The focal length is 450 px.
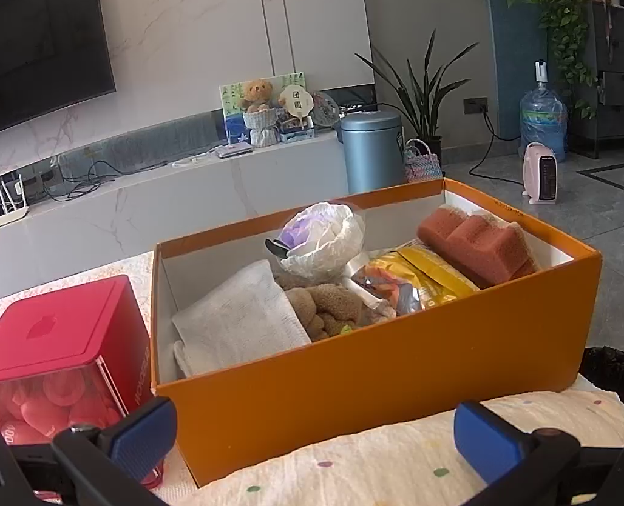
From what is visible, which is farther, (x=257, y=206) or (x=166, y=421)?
(x=257, y=206)

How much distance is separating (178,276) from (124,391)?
14.6 centimetres

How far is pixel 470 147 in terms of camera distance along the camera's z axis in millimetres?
2340

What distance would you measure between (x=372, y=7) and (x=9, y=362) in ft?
7.134

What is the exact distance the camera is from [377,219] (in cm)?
43.2

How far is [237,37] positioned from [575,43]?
1800mm

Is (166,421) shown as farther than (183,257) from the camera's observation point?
No

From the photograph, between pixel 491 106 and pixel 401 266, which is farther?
pixel 491 106

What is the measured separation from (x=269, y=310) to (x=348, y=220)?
102 mm

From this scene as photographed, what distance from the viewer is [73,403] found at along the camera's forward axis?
23.9cm

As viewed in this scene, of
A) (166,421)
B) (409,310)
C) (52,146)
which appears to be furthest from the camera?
(52,146)

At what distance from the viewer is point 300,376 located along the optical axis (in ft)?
0.716

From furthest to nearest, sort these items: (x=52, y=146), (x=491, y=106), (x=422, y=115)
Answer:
1. (x=491, y=106)
2. (x=422, y=115)
3. (x=52, y=146)

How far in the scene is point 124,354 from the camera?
264mm

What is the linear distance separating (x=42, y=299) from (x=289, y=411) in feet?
0.681

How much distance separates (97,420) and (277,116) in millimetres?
1800

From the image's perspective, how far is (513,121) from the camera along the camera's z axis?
234.6 centimetres

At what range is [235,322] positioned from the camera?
0.315 metres

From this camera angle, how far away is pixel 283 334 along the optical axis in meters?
0.277

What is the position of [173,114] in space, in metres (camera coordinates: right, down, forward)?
(-0.601, -0.612, 1.868)

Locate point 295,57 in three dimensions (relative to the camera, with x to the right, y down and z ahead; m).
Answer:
(-0.074, -0.885, 1.931)

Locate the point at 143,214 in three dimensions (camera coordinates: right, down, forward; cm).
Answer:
(-67.0, -16.4, 173.6)

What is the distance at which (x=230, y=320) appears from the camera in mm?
319
